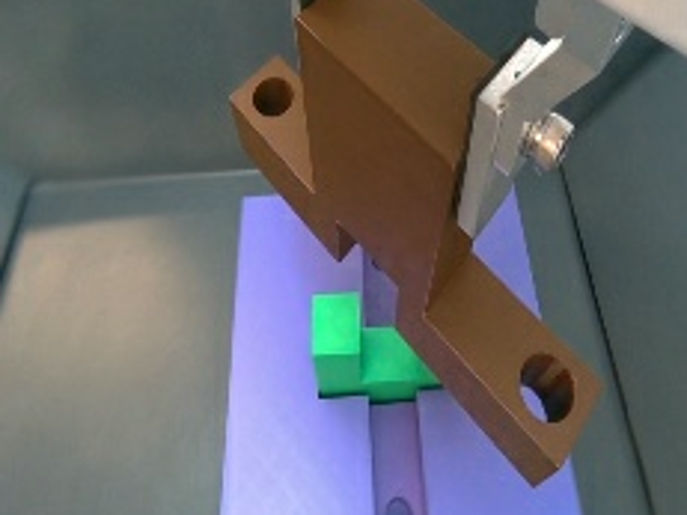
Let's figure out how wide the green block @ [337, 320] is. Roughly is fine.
approximately 3 centimeters

